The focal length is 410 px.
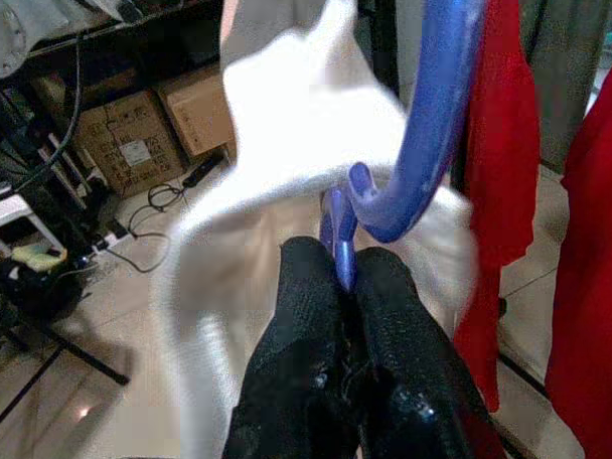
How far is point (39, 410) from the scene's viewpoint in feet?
3.519

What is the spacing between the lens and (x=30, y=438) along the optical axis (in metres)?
1.009

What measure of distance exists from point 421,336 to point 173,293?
64 mm

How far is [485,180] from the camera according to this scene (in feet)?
1.228

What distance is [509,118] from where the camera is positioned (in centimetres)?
33.8

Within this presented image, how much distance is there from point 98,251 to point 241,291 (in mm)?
1585

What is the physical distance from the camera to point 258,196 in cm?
9.4

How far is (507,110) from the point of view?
33.4 centimetres

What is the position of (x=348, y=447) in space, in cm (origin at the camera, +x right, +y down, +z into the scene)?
(0.6, 3.1, 5.9)

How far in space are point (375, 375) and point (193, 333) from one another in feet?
0.200

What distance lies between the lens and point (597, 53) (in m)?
0.904

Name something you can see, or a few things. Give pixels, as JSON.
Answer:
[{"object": "blue hanger", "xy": [430, 119]}]

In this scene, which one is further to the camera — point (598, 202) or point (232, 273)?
point (598, 202)

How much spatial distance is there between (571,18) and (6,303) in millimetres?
1367

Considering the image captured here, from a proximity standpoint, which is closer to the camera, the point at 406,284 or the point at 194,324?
the point at 406,284

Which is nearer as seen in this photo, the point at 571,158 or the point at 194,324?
the point at 194,324

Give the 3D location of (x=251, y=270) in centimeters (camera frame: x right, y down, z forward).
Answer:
(-1.6, 1.2, 12.2)

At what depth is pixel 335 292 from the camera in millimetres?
75
